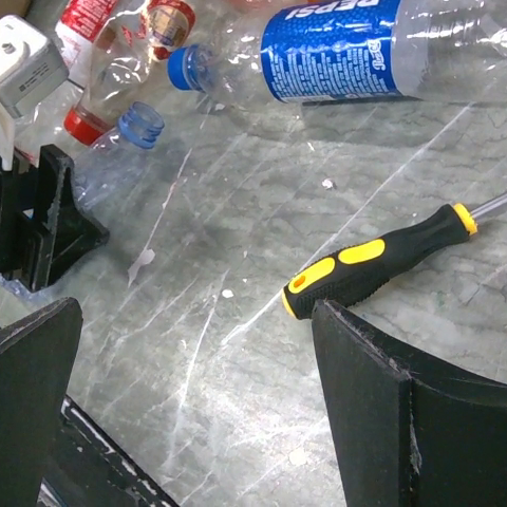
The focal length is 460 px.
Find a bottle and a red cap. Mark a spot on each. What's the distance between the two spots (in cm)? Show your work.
Bottle: pixel (431, 50), depth ≈ 21.0 cm
Red cap: pixel (82, 129), depth ≈ 37.6 cm
Difference in the image plane ≈ 20.8 cm
Depth difference = 37.6 - 21.0 = 16.6 cm
Total distance = sqrt(difference in the image plane^2 + depth difference^2) = sqrt(20.8^2 + 16.6^2) = 26.6 cm
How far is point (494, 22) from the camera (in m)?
0.197
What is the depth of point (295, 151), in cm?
29.9
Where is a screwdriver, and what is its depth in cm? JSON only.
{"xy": [356, 269], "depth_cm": 23.3}
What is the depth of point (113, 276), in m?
0.365
